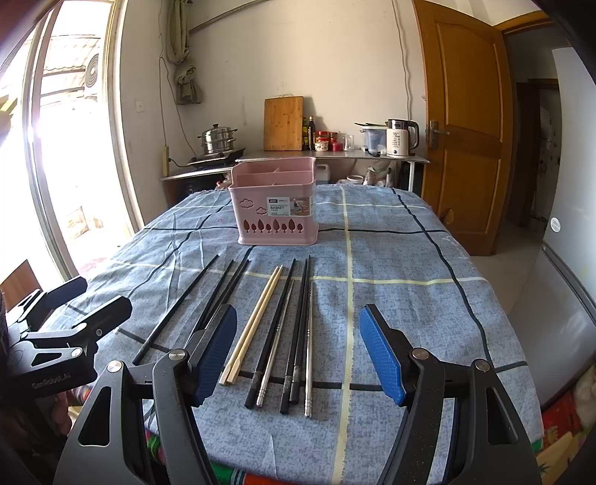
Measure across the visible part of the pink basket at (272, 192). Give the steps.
True size: about 14.2 cm
Opposite edges: (232, 204), (313, 200)
Apparent size = sqrt((313 - 232)^2 + (204 - 200)^2) = 81 px
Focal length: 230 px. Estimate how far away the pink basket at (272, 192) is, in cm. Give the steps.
Depth = focal length * true size / apparent size = 230 * 14.2 / 81 = 40.3 cm
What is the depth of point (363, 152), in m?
1.44
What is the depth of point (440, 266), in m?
0.31
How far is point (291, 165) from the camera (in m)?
0.43
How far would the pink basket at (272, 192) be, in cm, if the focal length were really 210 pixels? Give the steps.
Depth = focal length * true size / apparent size = 210 * 14.2 / 81 = 36.8 cm
